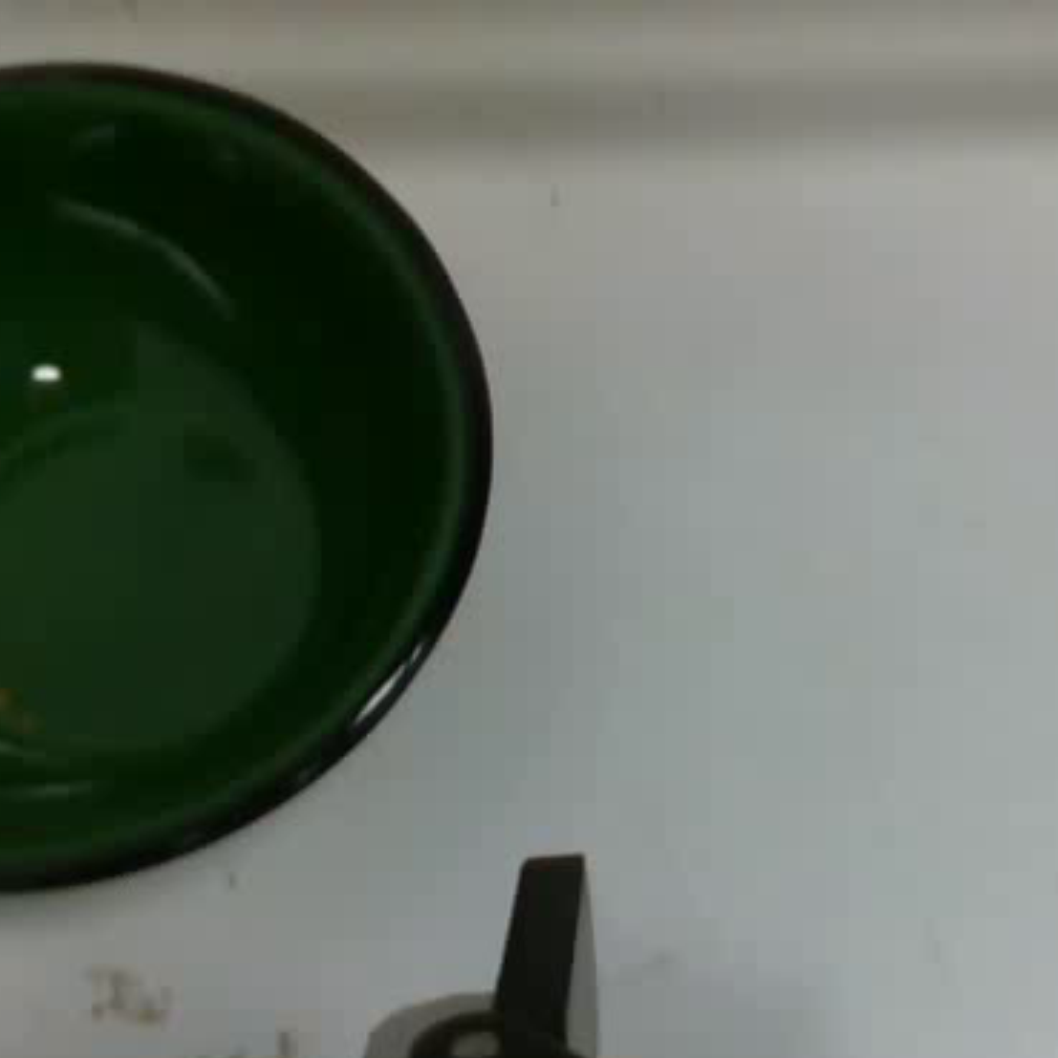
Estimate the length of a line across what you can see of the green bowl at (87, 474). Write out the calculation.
Actual size ≈ 14.1 cm
Opposite edges: (131, 70), (131, 870)
Size in the image = 870 - 70 = 800 px
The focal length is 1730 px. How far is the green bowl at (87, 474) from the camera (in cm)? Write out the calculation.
Distance = focal length × actual size / size in the image = 1730 × 14.1 / 800 = 30.5 cm
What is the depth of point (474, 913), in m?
0.323
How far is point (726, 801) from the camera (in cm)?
33.2
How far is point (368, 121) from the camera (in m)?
0.372
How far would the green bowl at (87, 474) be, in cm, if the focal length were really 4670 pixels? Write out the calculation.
Distance = focal length × actual size / size in the image = 4670 × 14.1 / 800 = 82.3 cm
